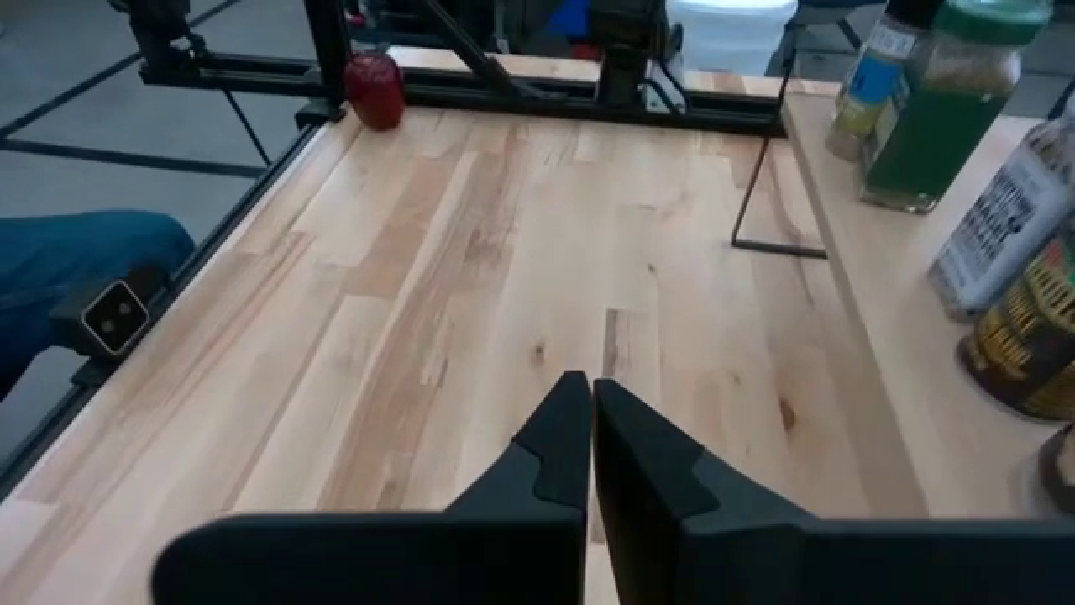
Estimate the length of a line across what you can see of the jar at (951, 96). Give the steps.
Actual size ≈ 4.9 cm
Edges: (904, 69), (991, 120)
Apparent size = √((991 - 904)² + (120 - 69)²) = 101 px
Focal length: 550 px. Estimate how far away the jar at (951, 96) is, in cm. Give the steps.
Distance = focal length · actual size / apparent size = 550 · 4.9 / 101 = 26.7 cm
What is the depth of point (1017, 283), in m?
0.220
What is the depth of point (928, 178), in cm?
30.4
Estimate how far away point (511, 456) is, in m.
0.071
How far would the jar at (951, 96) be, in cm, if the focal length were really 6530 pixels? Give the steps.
Distance = focal length · actual size / apparent size = 6530 · 4.9 / 101 = 316.8 cm
